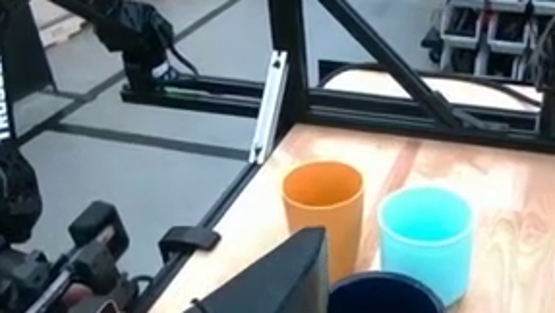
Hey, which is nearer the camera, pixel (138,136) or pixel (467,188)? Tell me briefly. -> Between pixel (138,136) and pixel (467,188), the one that comes first in depth is pixel (467,188).
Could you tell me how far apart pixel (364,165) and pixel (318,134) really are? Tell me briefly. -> The estimated distance from pixel (318,134) to pixel (364,165) is 0.103m.
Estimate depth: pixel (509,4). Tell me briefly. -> In camera coordinates, pixel (509,4) has a depth of 2.169m.
